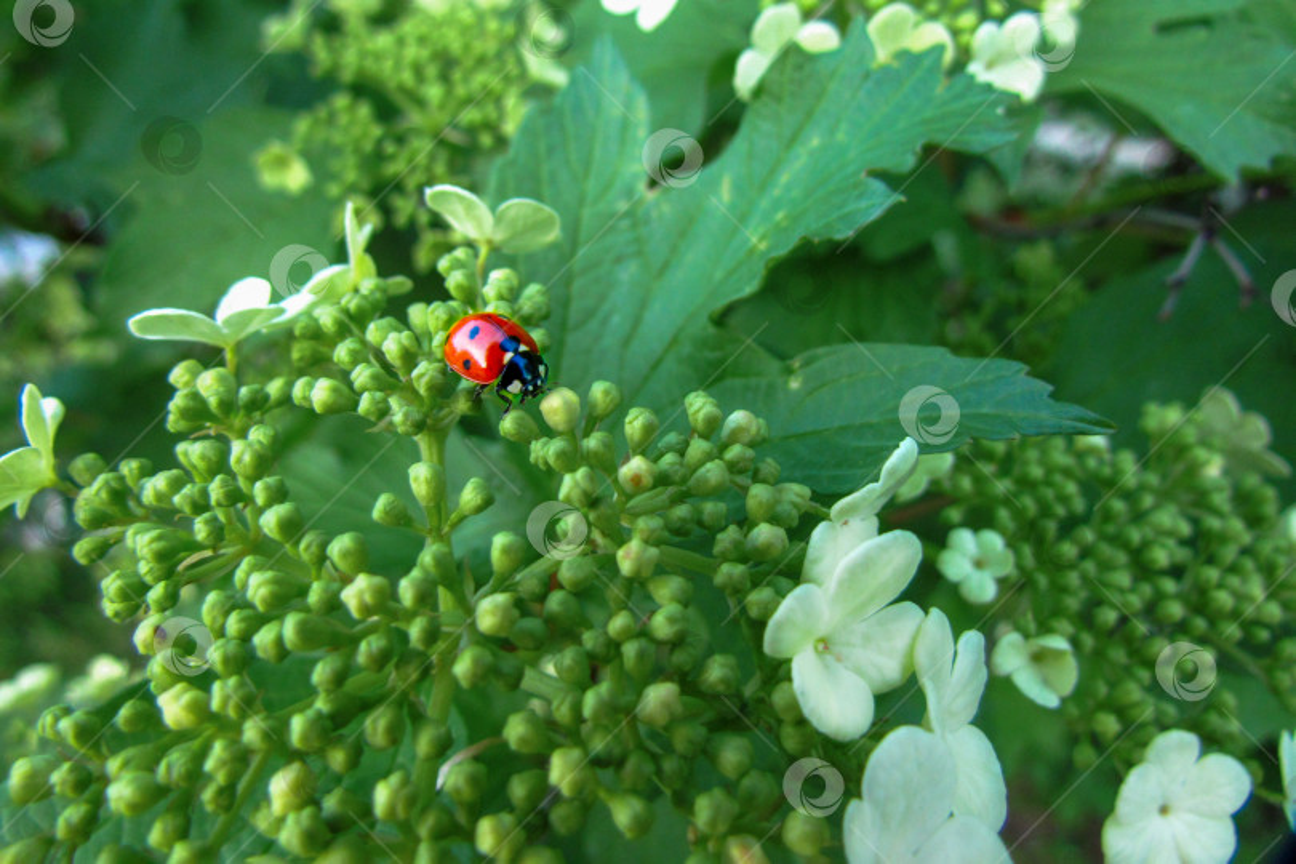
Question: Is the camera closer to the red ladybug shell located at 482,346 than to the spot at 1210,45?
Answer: yep

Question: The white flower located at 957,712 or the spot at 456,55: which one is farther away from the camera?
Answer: My answer is the spot at 456,55.

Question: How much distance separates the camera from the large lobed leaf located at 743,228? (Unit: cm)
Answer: About 8.6cm from the camera.

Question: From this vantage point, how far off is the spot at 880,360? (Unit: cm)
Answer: Roughly 7.7cm.

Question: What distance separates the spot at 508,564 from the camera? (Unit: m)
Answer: Maybe 0.068m.

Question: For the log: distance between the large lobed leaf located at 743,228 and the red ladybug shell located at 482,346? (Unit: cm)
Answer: That's roughly 2.4cm.

